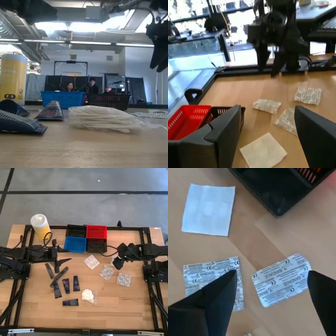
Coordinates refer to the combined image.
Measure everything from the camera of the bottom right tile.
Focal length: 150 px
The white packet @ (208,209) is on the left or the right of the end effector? left
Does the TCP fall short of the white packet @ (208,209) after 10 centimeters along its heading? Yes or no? Yes
